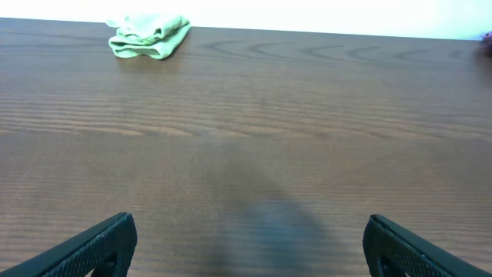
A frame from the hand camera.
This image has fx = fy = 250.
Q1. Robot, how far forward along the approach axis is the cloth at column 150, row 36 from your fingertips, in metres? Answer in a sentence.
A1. Ignoring sideways offset, the cloth at column 150, row 36 is ahead of the fingertips along the gripper's pointing direction by 0.392 metres.

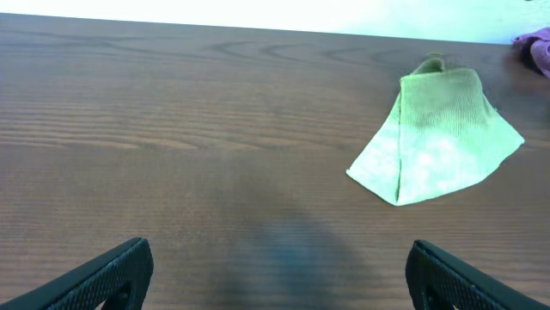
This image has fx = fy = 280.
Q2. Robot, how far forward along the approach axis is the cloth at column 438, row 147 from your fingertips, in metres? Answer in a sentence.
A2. Ignoring sideways offset, the cloth at column 438, row 147 is ahead of the fingertips along the gripper's pointing direction by 0.251 metres.

